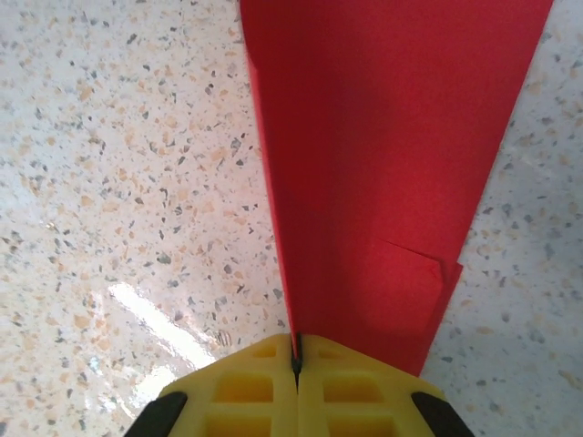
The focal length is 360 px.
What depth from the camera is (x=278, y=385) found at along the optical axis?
6.5 centimetres

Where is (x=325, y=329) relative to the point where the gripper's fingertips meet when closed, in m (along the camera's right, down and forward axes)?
(0.008, -0.006, 0.004)

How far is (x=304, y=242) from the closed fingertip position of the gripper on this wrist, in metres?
0.030

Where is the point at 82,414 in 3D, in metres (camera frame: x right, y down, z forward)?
(-0.063, 0.058, 0.106)

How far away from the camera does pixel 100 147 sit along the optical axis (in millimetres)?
118

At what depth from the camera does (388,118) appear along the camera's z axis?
0.102 m

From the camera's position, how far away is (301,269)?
0.325 ft

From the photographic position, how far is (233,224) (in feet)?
0.353

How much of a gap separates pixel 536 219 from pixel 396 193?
0.038 meters

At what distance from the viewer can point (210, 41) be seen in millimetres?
117

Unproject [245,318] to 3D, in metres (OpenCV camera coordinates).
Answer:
(-0.014, 0.028, 0.103)

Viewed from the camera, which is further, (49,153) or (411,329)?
(49,153)

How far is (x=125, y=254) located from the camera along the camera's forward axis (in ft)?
0.365

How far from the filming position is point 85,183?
11.7 cm

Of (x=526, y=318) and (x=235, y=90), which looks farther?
(x=235, y=90)

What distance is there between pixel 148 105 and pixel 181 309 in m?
0.068

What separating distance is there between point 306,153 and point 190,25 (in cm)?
6.2

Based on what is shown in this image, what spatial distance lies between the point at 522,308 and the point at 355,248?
4.7 centimetres

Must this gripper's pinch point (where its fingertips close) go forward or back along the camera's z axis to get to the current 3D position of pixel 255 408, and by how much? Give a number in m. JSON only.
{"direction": "back", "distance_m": 0.035}

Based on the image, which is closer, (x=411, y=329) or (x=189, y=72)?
(x=411, y=329)

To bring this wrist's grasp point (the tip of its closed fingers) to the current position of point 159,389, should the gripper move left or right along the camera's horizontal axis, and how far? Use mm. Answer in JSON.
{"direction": "left", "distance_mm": 40}

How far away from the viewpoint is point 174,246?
0.359 feet

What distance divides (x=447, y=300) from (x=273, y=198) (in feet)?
0.182

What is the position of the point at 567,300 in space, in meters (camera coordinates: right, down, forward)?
(0.072, 0.021, 0.092)

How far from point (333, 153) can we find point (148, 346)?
0.079 m
